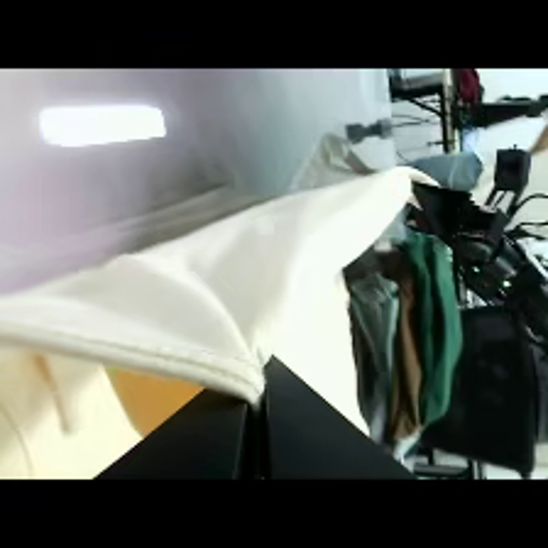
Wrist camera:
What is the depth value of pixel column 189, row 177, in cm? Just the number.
46.2
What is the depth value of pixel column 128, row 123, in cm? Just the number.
39.0
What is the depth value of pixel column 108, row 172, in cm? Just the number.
37.1
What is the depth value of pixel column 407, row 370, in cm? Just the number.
100.0
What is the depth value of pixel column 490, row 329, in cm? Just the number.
179.1
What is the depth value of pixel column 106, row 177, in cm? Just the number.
36.8
